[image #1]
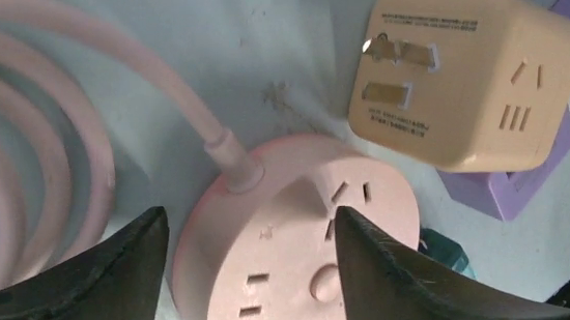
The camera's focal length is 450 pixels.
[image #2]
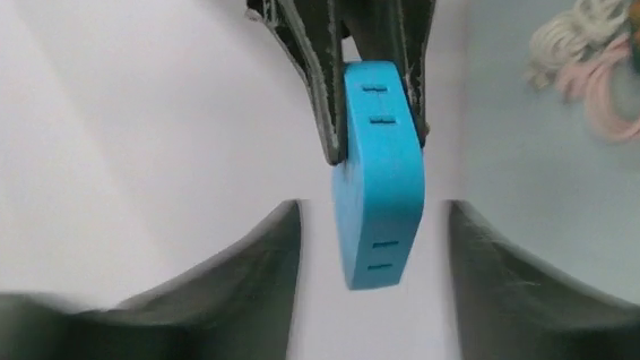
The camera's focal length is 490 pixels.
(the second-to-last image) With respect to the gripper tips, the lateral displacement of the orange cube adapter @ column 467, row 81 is 6.8 centimeters right.
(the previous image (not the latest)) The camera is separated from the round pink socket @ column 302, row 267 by 15.6 centimeters.
